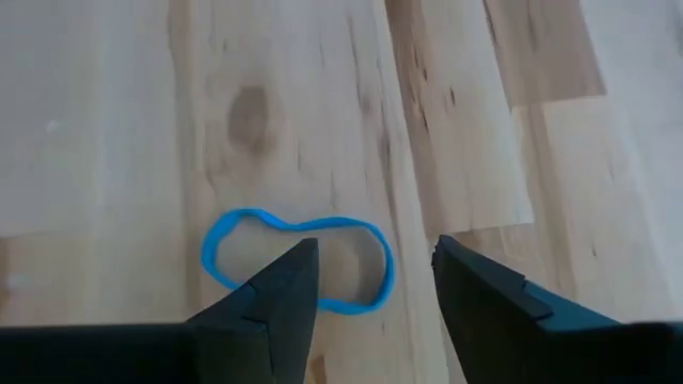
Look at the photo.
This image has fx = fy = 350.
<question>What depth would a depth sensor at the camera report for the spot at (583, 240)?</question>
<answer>13.4 cm</answer>
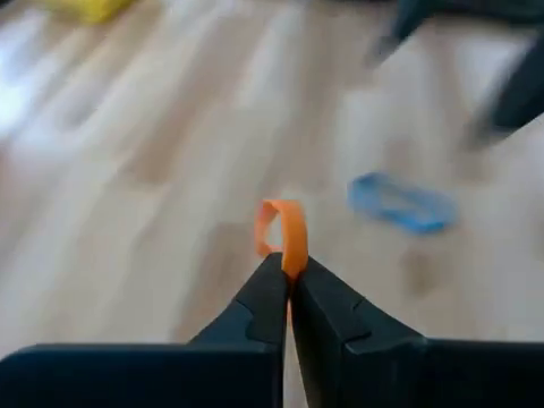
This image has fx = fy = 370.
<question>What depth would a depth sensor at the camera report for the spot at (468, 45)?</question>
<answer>46.5 cm</answer>
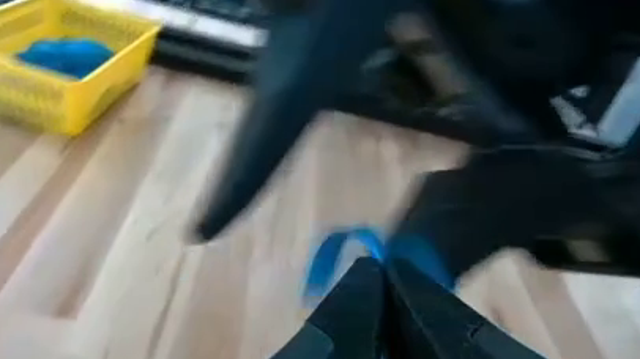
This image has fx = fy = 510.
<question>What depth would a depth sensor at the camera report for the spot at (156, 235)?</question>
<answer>34.7 cm</answer>
